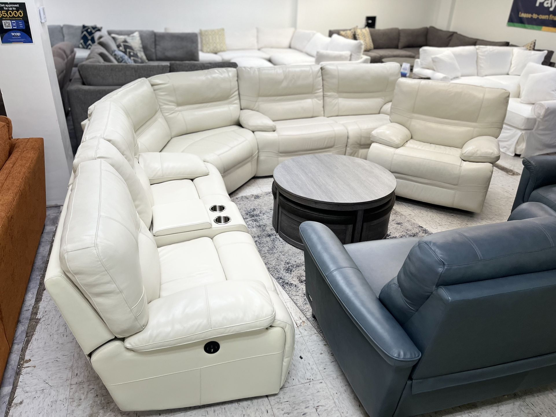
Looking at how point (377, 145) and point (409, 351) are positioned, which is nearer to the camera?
point (409, 351)

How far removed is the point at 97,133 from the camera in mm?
2193

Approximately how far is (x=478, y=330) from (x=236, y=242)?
1.22 m

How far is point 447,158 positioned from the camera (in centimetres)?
334

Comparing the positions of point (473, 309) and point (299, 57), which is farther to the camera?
point (299, 57)

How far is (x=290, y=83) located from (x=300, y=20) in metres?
4.51

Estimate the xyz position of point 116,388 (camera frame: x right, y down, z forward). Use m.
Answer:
(-0.61, 0.68, 1.55)

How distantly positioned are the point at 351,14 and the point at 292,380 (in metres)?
7.84

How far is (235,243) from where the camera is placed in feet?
7.06

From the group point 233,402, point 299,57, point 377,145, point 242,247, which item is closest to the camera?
point 233,402

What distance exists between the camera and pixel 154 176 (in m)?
2.75

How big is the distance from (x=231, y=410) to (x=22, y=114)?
8.62 ft

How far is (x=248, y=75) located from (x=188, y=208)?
2.06m

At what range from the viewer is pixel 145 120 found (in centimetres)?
325

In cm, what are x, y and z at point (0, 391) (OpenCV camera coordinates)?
(-120, 79, 179)

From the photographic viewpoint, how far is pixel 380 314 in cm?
147

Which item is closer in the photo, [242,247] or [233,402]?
[233,402]

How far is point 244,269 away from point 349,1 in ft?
24.7

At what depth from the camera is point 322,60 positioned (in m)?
5.91

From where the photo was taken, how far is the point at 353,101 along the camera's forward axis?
4371 mm

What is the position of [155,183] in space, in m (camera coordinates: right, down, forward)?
(-0.82, -0.17, 2.79)

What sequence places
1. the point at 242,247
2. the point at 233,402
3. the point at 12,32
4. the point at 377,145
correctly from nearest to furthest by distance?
the point at 233,402, the point at 242,247, the point at 12,32, the point at 377,145

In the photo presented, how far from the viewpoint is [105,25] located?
720cm
